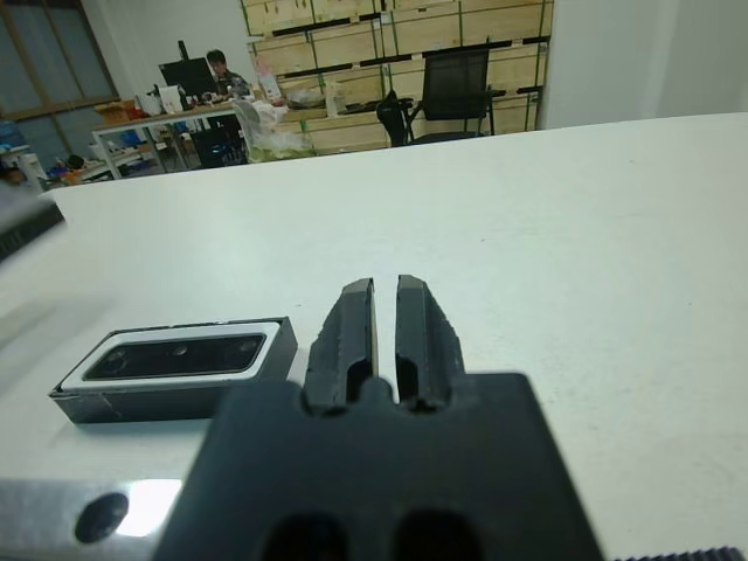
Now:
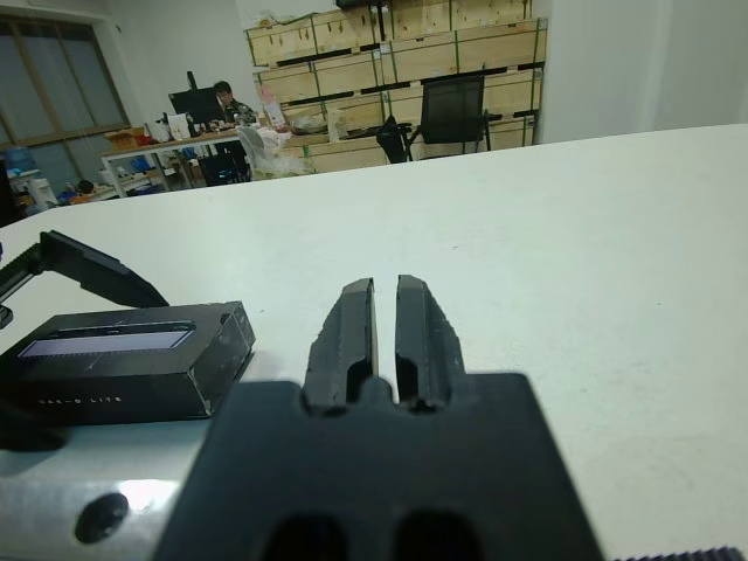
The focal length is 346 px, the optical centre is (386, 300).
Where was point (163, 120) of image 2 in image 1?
[154, 93]
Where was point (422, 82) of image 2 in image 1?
[424, 55]
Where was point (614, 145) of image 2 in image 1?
[627, 134]
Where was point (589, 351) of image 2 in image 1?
[623, 354]
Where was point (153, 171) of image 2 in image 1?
[144, 145]
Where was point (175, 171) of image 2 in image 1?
[167, 145]
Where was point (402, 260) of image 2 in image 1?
[430, 256]
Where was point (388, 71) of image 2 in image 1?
[389, 43]
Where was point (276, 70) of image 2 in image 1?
[271, 40]
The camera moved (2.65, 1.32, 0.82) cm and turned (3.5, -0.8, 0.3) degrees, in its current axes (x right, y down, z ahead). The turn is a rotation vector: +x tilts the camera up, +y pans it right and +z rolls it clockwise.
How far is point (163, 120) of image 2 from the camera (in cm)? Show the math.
Match in image 1: (154, 93)
Lens distortion: small
Corrected for the turn = (154, 93) rotated by (-3.5, 0.8, -0.3) degrees = (167, 124)
Disparity in x = 167 - 163 = 4 px, too small to triangulate
Depth by eye: about 312.7 cm
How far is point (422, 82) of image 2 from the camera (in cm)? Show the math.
Match in image 1: (424, 55)
Lens distortion: small
Corrected for the turn = (424, 55) rotated by (-3.5, 0.8, -0.3) degrees = (426, 85)
Disparity in x = 426 - 422 = 4 px, too small to triangulate
Depth by eye: about 242.7 cm
